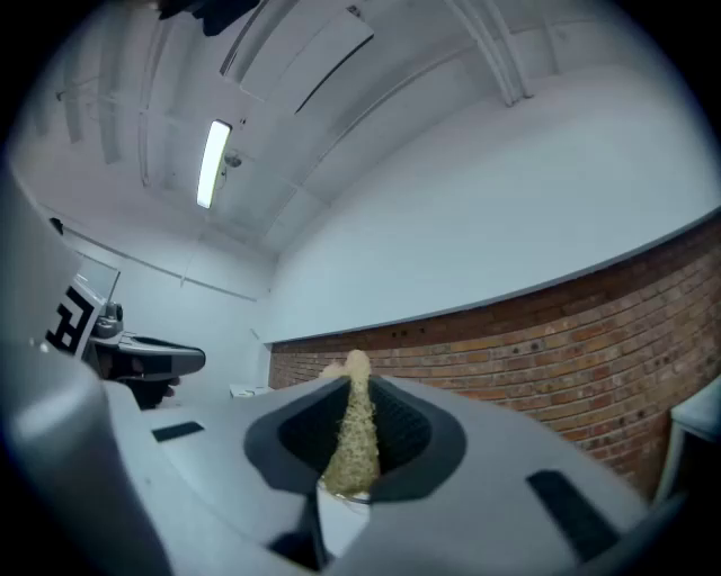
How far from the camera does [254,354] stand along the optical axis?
2.28 metres

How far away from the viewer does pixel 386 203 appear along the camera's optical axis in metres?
1.24

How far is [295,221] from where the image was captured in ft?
7.50

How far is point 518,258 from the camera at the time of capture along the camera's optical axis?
0.55 meters

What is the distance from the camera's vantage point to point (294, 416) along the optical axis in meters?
0.06

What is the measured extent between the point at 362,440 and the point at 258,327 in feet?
9.66

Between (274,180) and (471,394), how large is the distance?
2654 millimetres

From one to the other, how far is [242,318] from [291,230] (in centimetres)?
158.8

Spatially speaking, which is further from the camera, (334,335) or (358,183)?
(358,183)

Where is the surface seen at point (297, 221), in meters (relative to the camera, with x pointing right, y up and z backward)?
(-0.938, 1.027, -2.285)

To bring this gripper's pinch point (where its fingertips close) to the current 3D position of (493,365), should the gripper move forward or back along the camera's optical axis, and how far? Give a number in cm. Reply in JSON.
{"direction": "forward", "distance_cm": 50.6}

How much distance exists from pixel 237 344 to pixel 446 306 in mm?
2773

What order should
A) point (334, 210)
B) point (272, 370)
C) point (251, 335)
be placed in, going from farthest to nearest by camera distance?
point (251, 335), point (272, 370), point (334, 210)

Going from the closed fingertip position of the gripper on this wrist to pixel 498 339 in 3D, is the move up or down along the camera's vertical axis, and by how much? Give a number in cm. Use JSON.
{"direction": "down", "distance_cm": 16.2}

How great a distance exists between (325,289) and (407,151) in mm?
1480

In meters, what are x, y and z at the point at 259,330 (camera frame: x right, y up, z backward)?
(-1.650, -0.621, -2.460)

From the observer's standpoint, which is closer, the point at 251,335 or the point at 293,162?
the point at 293,162

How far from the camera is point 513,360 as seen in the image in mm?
561

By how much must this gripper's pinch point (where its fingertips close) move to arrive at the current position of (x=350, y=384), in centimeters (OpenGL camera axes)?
(-0.1, -0.9, 0.1)

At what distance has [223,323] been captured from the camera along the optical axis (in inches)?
83.00

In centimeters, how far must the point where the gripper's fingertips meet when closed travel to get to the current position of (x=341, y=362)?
127.5

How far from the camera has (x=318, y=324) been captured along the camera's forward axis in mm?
1398

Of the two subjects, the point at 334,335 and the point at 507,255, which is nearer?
the point at 507,255

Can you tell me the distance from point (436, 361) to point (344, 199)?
1819 mm

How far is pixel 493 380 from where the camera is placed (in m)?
0.59

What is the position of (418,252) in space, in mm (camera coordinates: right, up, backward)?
(312, 218, -912)

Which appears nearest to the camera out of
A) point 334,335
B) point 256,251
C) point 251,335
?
point 334,335
